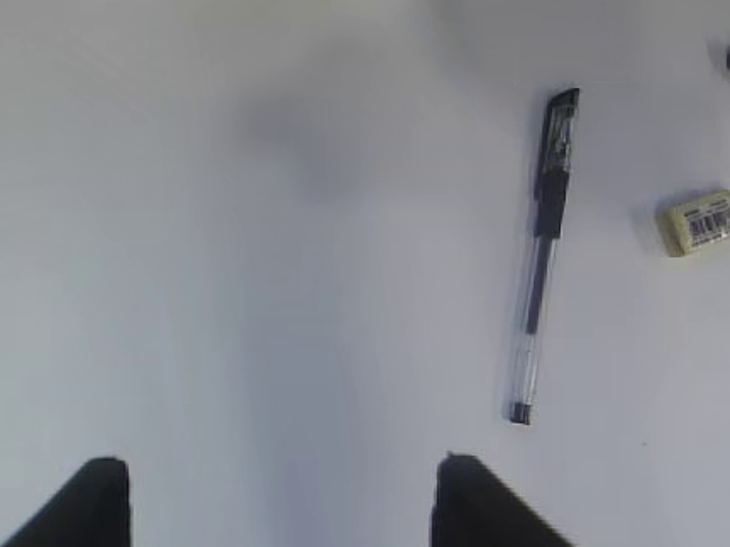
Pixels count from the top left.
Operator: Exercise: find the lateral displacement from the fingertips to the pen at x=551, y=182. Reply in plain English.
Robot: Taken left-right from the claw, the pen at x=551, y=182 is located 122mm right.
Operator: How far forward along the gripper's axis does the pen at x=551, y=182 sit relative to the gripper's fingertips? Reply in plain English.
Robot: The forward distance from the fingertips along the gripper's axis to the pen at x=551, y=182 is 265mm.
